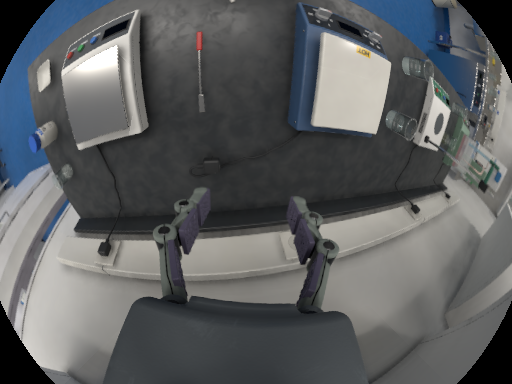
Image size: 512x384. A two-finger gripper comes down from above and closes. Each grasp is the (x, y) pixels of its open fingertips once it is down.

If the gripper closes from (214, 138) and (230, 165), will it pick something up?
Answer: No

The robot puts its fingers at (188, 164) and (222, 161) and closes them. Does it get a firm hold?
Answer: Yes

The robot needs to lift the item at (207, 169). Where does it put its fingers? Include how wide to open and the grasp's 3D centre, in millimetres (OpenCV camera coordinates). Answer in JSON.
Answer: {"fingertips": [[196, 150], [216, 174]], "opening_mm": 82, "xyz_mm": [-122, -72, 400]}

